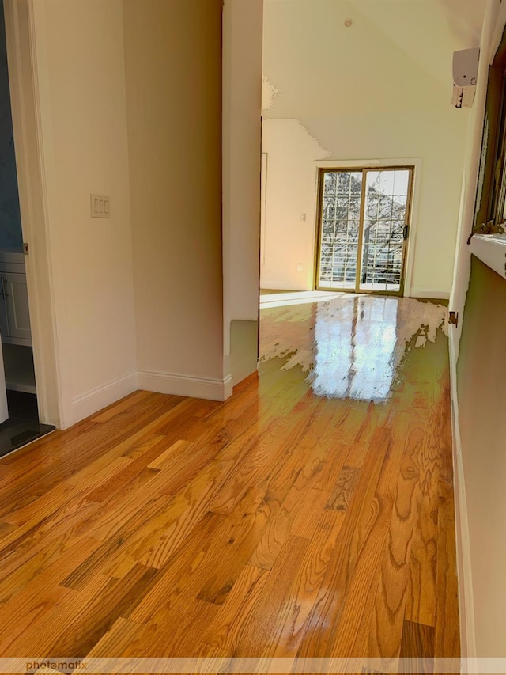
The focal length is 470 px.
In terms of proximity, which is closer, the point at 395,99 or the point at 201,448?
the point at 201,448

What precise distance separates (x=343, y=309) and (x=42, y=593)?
16.9 ft

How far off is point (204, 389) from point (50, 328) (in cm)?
92

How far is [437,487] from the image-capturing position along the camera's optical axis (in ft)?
5.92

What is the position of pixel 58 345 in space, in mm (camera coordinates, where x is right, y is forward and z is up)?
(-916, 2227, -37)

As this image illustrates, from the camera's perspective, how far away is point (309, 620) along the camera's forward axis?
3.92 ft

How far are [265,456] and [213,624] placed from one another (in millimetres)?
916

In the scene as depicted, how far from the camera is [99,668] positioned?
1047 millimetres

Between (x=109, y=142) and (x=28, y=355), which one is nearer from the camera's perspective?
(x=109, y=142)

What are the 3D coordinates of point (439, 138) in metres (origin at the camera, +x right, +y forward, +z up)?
(2.64, 6.71, 2.81)

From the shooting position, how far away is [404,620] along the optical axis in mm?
1193

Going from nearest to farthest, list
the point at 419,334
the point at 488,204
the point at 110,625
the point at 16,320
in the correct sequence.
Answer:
1. the point at 110,625
2. the point at 488,204
3. the point at 16,320
4. the point at 419,334

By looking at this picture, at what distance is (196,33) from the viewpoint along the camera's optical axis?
2379 mm

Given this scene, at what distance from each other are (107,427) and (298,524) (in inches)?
45.8

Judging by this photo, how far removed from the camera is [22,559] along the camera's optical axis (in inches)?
54.9

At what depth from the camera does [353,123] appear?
7.11 m

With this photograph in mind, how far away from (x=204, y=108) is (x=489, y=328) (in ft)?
5.94

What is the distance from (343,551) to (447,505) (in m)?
0.48

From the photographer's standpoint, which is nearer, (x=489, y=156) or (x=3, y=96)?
(x=489, y=156)

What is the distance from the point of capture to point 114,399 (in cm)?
266

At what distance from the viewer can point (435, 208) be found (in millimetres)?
6887

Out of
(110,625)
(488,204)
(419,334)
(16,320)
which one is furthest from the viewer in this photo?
(419,334)

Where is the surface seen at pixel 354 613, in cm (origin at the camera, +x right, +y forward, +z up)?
(26, 122, -71)
